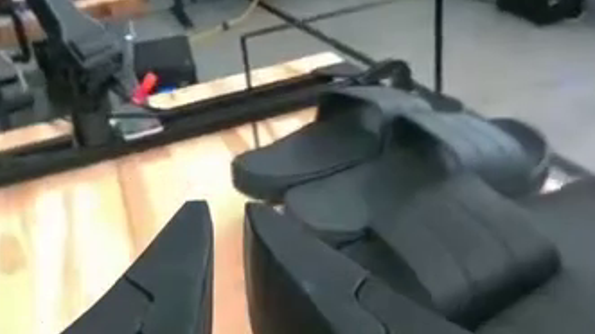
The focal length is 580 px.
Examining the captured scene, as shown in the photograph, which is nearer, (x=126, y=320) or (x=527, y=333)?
(x=126, y=320)

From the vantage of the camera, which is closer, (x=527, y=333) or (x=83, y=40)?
(x=527, y=333)

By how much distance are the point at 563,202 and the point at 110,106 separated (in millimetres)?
526

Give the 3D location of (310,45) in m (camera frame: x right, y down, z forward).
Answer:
(0.067, -0.763, 3.720)

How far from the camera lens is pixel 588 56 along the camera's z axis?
3.115 metres

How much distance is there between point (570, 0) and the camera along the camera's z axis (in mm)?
3564

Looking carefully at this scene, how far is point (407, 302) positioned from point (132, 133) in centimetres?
70.7

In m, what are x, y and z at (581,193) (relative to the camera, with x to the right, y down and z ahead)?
(0.194, 0.017, 0.456)

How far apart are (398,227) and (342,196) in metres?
0.093

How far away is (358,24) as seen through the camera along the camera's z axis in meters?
4.065

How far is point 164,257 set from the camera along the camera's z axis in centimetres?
8.0

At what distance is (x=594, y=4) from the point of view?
363.8cm

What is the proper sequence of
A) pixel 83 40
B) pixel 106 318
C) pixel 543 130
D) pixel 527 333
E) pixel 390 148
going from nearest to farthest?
pixel 106 318 → pixel 527 333 → pixel 390 148 → pixel 83 40 → pixel 543 130

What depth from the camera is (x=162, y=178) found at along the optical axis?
68.1 cm

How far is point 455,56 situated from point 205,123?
9.046 ft

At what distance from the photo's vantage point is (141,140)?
74.2cm

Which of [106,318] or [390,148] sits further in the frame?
[390,148]

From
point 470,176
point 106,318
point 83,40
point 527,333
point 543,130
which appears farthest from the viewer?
point 543,130

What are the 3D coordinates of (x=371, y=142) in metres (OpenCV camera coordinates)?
(0.064, -0.023, 0.557)

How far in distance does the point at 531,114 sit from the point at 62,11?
2.334 meters

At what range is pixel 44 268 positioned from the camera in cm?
54.5

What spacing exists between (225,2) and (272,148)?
4686 millimetres

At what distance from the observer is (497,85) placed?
2.938 m
